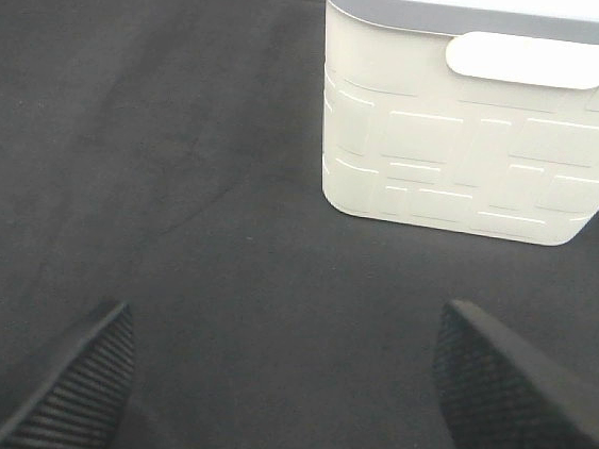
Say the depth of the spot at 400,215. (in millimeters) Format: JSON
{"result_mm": 445}
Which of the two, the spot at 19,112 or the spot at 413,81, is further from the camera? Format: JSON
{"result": "spot at 19,112"}
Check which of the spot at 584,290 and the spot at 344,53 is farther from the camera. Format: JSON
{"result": "spot at 584,290"}
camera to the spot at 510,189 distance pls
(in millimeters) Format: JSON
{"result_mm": 394}
